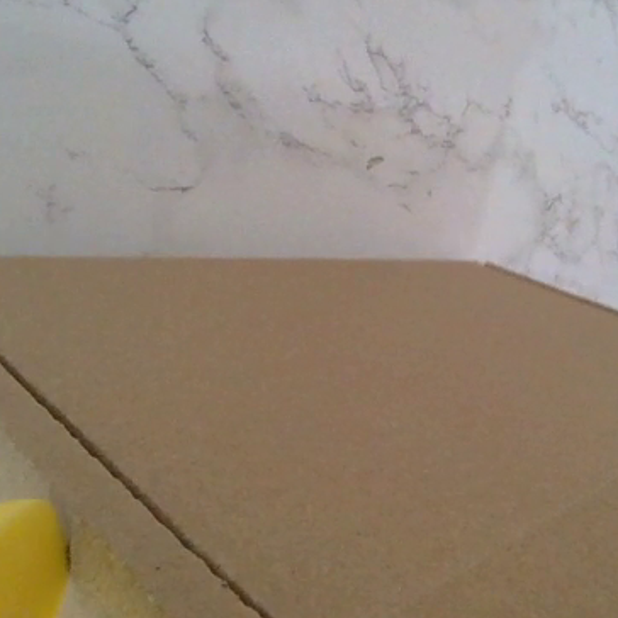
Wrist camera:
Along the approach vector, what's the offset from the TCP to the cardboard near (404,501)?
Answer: 0.6 inches.
